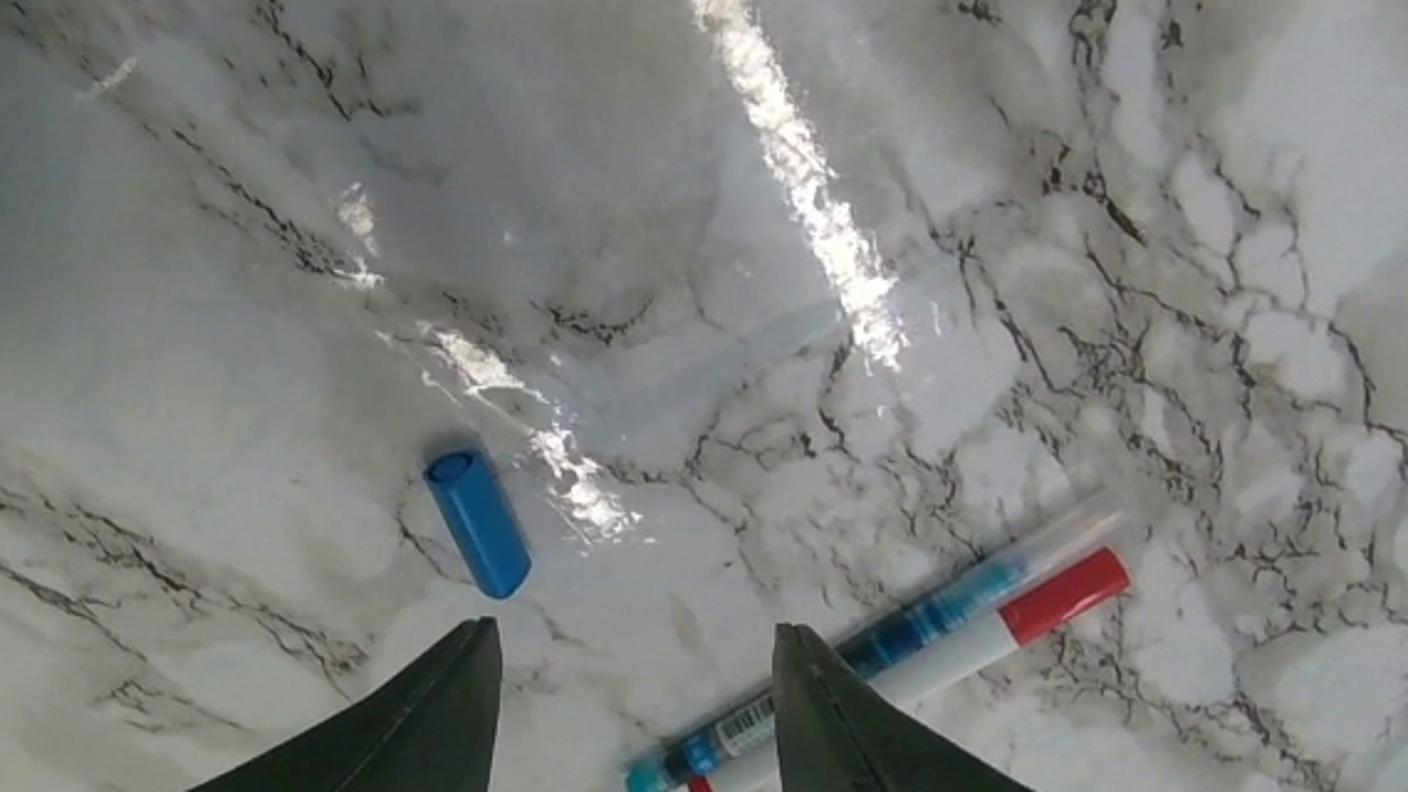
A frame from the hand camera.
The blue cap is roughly 1.3 centimetres across.
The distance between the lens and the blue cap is 19.2 centimetres.
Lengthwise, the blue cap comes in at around 3.2 centimetres.
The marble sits 16.0 centimetres from the camera.
